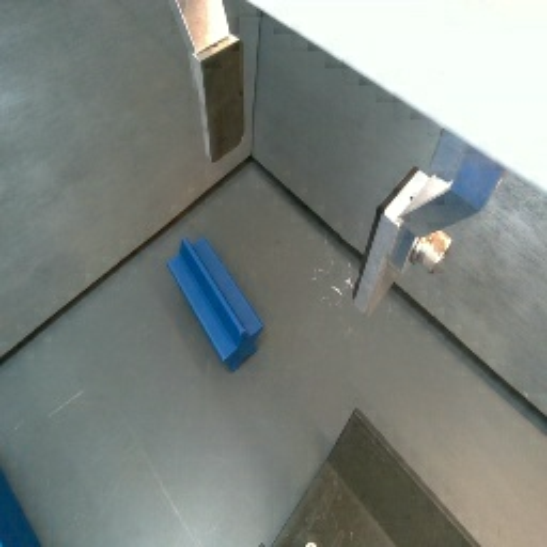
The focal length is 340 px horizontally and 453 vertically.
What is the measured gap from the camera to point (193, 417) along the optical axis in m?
0.283

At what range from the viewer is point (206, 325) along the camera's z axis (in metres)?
0.293

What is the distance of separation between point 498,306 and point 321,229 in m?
0.179

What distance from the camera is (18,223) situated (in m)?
0.302

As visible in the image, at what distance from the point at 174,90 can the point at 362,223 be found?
234 mm

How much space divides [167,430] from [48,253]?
0.173 metres

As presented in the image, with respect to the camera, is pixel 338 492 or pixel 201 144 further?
pixel 201 144

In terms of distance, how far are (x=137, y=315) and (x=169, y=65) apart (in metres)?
0.208

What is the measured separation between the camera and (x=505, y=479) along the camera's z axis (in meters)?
0.261

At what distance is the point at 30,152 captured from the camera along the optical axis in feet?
1.000

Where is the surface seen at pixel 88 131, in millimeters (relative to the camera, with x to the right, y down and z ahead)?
(-177, -107, 329)

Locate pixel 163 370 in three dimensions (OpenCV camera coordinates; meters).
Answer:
(-0.094, 0.065, 0.302)

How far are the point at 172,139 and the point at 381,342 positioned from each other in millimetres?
274

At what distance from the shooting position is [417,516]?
0.226 m

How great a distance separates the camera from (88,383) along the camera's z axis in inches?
11.66

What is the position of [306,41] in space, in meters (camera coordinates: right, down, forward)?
(0.046, -0.205, 0.387)

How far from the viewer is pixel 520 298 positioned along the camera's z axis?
284 millimetres

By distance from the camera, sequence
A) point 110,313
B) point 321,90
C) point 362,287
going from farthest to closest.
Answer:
point 321,90
point 110,313
point 362,287

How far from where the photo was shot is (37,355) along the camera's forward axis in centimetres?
30.8

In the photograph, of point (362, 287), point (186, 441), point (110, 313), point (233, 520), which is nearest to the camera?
point (362, 287)

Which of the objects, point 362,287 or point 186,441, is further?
point 186,441

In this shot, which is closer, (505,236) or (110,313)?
(505,236)

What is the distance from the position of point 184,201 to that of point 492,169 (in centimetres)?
33.9
